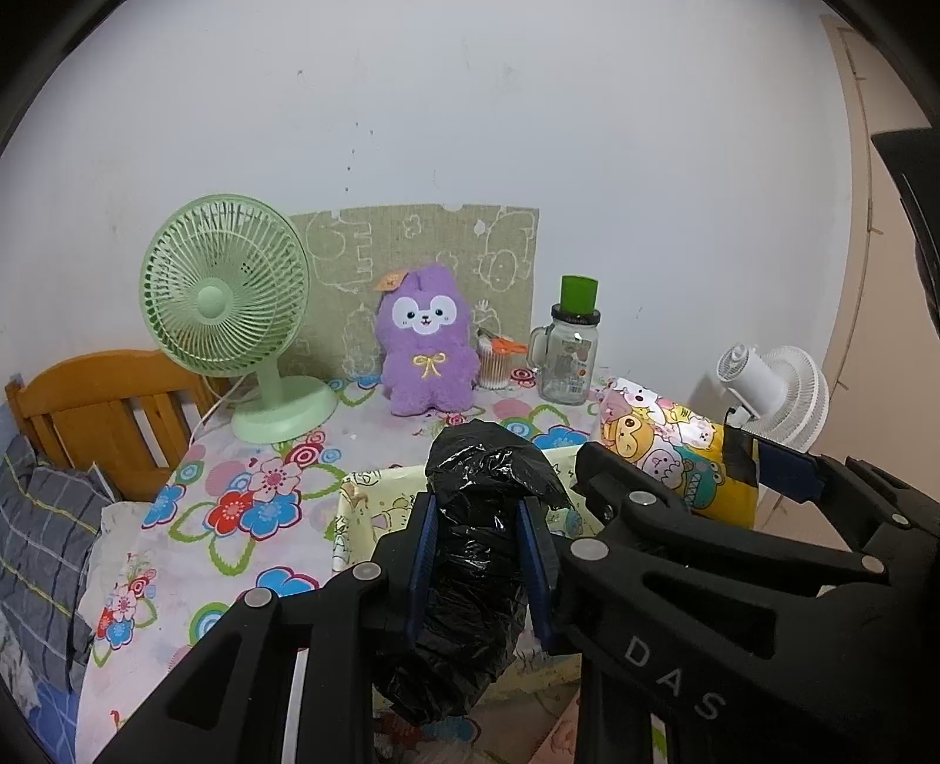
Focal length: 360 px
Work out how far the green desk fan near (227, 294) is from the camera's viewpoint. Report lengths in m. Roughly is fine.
0.29 meters
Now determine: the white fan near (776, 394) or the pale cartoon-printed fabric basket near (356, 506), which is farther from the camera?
the white fan
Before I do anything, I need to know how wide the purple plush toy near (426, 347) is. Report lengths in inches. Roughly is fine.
5 inches
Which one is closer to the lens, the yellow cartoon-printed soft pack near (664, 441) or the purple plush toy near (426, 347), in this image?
the yellow cartoon-printed soft pack
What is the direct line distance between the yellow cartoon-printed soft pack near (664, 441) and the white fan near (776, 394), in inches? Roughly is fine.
28 inches
